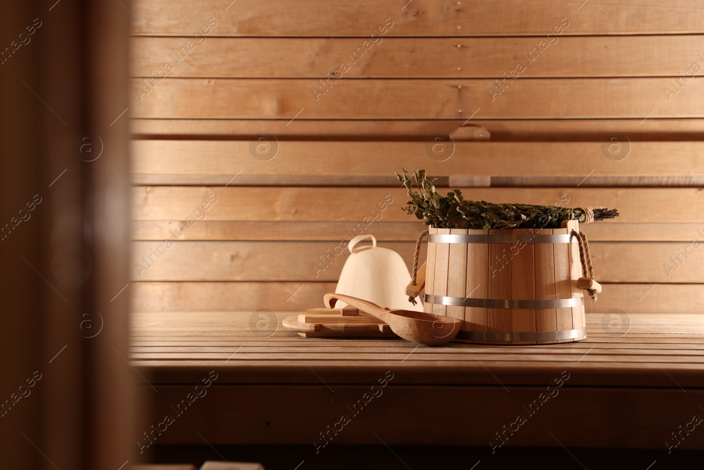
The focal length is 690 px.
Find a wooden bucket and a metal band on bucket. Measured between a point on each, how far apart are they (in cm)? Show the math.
Wooden bucket: pixel (507, 284), depth ≈ 136.0 cm
Metal band on bucket: pixel (505, 302), depth ≈ 136.5 cm
Difference across the image ≈ 3.7 cm
Depth difference = 136.5 - 136.0 = 0.5 cm
Straight-line distance = √(difference across the image² + depth difference²) = √(3.7² + 0.5²) = 3.7 cm
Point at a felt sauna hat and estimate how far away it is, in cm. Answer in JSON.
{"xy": [376, 275], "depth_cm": 161.9}
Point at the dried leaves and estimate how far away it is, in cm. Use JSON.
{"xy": [483, 210], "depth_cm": 138.7}
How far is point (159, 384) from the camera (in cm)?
124.5
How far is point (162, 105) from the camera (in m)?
2.079
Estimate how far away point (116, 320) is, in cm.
56.3
